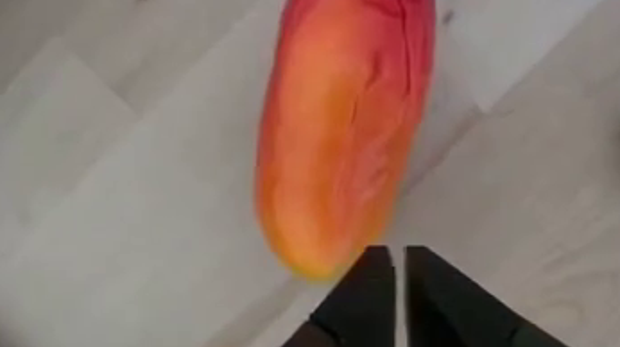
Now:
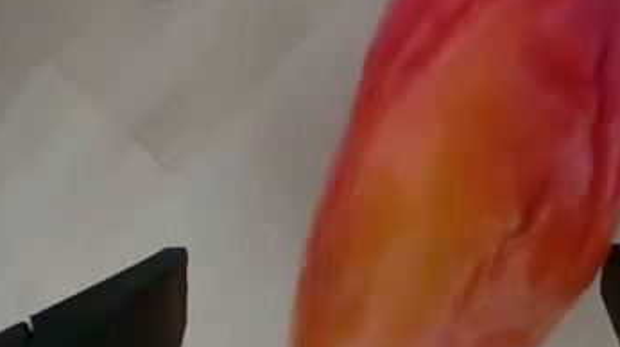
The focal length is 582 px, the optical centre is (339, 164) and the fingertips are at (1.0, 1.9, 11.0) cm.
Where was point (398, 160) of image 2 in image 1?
[306, 51]
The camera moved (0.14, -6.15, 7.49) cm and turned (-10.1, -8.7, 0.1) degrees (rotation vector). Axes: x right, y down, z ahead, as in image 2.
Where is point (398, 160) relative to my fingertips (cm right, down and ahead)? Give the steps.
In image 1: (306, 51)
Lens distortion: small
Corrected for the turn = (306, 51) rotated by (10.1, 8.7, -0.1) degrees = (395, -61)
Disparity in y = -61 − 160 = -221 px
Pixels from centre = -61 − 164 = -225 px
Depth = (focal length × move down − pixels from centre × move ahead) ÷ disparity = (582 × (-6.15) − (-225) × 7.49) ÷ (-221) = (-3579.3 − (-1685.25)) ÷ (-221) = -1894.05 ÷ (-221) = 8.6 cm
Right of the camera = (x − centre x) × depth ÷ focal length = (398 − 339) × 8.6 ÷ 582 = 0.9 cm
Down from the camera = (y − centre y) × depth ÷ focal length = (160 − 164) × 8.6 ÷ 582 = -0.1 cm
From the fingertips = (right, down, depth) − fingertips = (0.9, -0.1, 8.6) − (1.0, 1.9, 11.0) = (-0.1, -2.0, -2.4) cm
Is that point where the fingertips would close? no
